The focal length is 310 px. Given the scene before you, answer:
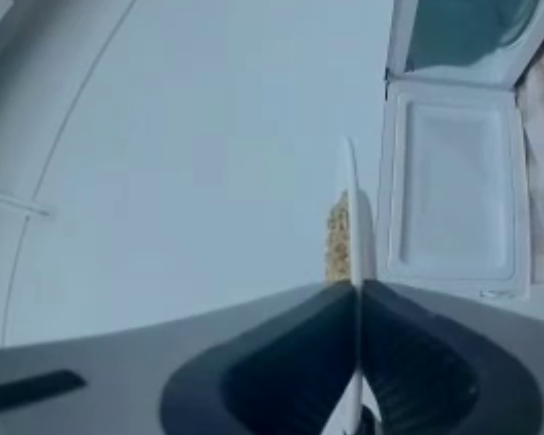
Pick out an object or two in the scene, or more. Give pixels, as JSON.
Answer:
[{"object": "thin plate", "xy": [353, 196]}]

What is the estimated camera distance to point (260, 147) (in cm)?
86.2

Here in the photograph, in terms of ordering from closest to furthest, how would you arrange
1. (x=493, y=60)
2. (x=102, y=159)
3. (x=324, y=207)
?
(x=493, y=60) < (x=324, y=207) < (x=102, y=159)

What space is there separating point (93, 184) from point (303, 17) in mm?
896

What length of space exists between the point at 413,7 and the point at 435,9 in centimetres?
24.4

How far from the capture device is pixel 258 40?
0.962 metres

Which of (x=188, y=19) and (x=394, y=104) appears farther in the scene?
(x=188, y=19)

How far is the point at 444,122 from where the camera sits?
429mm

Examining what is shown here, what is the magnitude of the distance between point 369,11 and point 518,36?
74.9 centimetres

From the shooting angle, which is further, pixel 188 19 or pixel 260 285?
pixel 188 19

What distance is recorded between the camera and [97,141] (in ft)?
3.353

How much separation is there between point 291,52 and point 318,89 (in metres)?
0.182

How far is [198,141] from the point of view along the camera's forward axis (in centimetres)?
91.8

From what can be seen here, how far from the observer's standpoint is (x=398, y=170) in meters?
0.434

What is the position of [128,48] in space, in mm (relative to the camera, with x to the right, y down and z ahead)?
(-598, -620, 1110)

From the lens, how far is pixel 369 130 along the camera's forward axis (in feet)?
2.604

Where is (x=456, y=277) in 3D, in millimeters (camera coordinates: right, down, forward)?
(253, 97, 399)

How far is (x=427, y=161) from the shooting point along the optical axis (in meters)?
0.430
